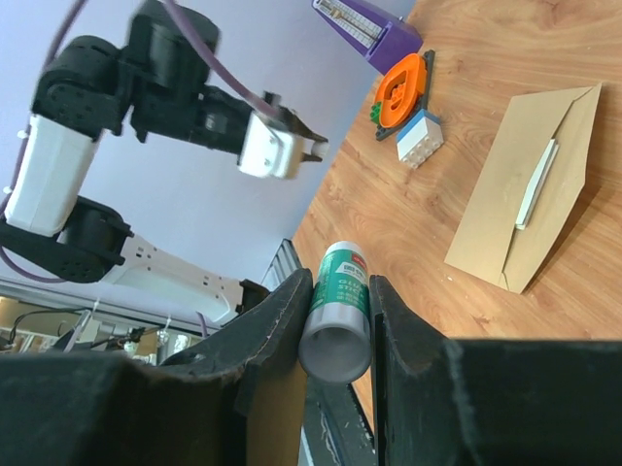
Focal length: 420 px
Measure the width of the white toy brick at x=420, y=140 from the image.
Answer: 8.1 cm
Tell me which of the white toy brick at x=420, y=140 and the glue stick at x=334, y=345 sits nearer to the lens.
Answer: the glue stick
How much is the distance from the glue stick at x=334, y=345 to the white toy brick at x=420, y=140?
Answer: 51.8 cm
